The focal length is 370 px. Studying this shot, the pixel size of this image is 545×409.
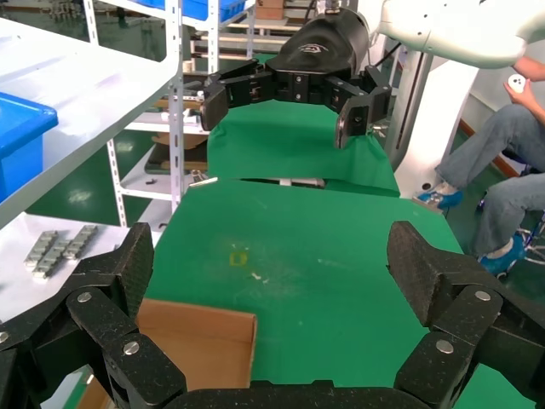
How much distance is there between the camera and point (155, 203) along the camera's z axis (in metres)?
2.105

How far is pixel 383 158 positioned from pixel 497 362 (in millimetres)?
1357

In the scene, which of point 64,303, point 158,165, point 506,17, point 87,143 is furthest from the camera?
point 158,165

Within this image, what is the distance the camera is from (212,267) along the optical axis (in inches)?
26.21

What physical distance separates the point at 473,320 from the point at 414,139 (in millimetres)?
1978

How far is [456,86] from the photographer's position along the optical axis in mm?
1779

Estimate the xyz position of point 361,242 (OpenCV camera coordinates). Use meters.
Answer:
(0.180, 0.078, 0.772)

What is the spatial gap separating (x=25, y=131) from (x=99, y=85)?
0.309 metres

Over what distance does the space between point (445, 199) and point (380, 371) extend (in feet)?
5.578

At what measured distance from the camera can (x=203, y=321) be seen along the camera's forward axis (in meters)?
0.525

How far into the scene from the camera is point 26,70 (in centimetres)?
56.9

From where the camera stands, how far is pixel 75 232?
889 mm

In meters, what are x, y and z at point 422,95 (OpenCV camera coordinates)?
(0.714, -0.520, 1.834)

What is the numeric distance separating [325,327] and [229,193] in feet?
1.363

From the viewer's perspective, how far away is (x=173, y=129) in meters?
0.769

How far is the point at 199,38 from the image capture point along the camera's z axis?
2.803m

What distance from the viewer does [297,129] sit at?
1384mm

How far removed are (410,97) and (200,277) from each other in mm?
1557

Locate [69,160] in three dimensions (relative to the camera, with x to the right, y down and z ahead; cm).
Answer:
(-22.6, -4.9, 39.5)

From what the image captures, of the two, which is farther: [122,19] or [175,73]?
[122,19]

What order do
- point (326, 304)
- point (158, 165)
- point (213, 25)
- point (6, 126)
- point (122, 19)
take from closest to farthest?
point (6, 126) → point (326, 304) → point (213, 25) → point (158, 165) → point (122, 19)

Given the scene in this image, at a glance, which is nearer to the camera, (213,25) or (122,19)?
(213,25)

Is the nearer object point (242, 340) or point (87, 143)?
point (87, 143)
